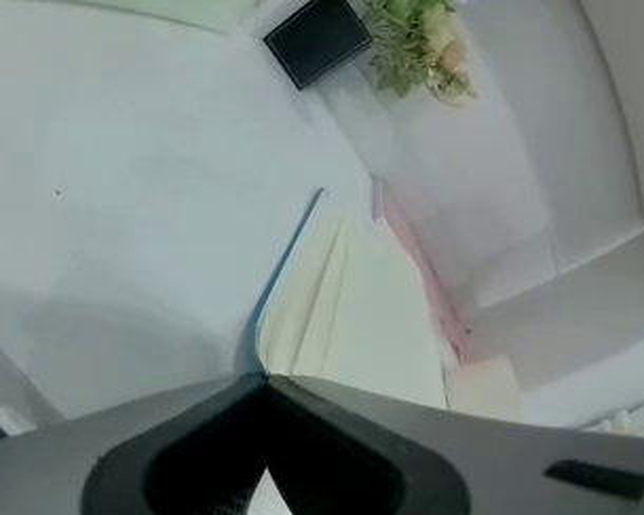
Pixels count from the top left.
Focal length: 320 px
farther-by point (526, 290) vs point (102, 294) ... 610 millimetres
